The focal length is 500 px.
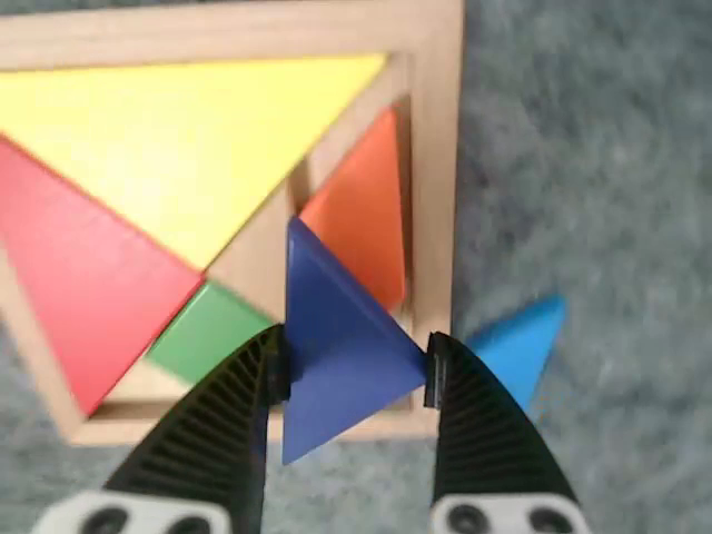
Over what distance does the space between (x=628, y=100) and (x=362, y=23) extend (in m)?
0.064

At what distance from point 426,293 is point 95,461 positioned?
0.449 feet

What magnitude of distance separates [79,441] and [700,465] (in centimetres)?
21.1

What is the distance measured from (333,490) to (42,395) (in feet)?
0.339

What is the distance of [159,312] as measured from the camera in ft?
0.472

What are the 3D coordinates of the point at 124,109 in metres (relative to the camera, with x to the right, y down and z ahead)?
(-0.052, -0.035, 0.117)

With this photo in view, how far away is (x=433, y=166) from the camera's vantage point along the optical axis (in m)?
0.122

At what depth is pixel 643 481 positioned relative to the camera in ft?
0.585

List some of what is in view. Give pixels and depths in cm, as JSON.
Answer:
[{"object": "yellow triangle", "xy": [189, 134], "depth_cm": 11.9}, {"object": "dark blue triangle", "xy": [333, 372], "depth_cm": 11.8}]

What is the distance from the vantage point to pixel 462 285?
0.143m

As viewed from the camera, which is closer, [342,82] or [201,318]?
[342,82]

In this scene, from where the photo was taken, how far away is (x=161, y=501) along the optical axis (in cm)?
7.4

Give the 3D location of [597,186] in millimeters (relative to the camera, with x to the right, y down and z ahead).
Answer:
(62, -19, 128)

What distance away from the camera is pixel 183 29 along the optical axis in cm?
10.6

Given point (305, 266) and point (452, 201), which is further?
point (452, 201)

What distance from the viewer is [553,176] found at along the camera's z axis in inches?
4.99

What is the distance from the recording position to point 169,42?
10.7cm

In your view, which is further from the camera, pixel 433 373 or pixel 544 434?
pixel 544 434
